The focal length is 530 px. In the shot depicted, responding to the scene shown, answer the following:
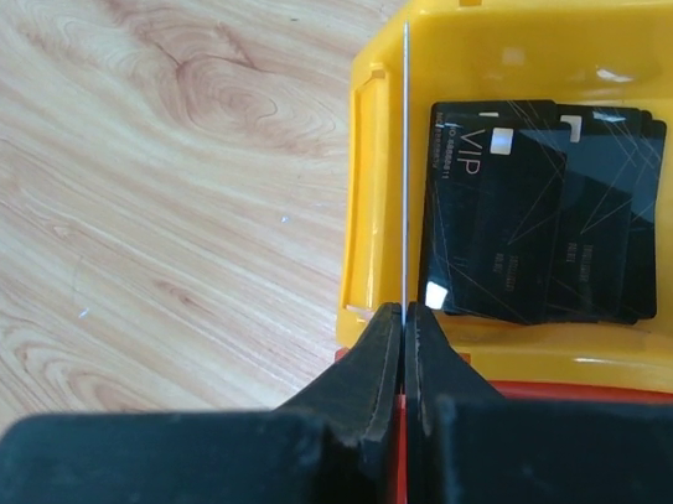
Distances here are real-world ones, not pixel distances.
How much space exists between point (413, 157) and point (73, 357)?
21.3cm

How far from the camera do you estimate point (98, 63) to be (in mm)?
309

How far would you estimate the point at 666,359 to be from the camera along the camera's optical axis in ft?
0.455

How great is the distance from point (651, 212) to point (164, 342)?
23.8cm

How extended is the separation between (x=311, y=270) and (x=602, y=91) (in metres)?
0.150

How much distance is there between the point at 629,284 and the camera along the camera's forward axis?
7.88 inches

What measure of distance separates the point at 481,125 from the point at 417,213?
0.047m

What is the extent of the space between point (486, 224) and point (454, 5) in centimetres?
9.1

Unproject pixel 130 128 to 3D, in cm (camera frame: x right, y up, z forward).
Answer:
(-10.9, 6.6, 29.9)

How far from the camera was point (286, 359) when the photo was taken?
0.853ft

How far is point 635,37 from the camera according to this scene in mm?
160

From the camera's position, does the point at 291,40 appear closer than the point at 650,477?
No

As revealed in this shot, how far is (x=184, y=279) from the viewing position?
28.2cm

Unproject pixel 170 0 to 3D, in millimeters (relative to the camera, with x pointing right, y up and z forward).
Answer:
(-88, 134, 295)

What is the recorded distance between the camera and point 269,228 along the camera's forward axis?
0.876 ft

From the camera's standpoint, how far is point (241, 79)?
0.278m

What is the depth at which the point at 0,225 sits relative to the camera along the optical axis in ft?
1.069

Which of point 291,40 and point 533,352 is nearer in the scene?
point 533,352

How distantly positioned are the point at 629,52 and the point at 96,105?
0.880 ft

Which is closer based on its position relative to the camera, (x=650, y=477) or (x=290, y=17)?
(x=650, y=477)

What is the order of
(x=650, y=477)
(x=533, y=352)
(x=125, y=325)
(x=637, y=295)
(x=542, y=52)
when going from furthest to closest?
(x=125, y=325)
(x=637, y=295)
(x=542, y=52)
(x=533, y=352)
(x=650, y=477)

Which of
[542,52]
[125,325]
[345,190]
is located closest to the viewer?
[542,52]

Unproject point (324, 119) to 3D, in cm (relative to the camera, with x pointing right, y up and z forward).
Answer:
(-0.5, 6.4, 26.0)
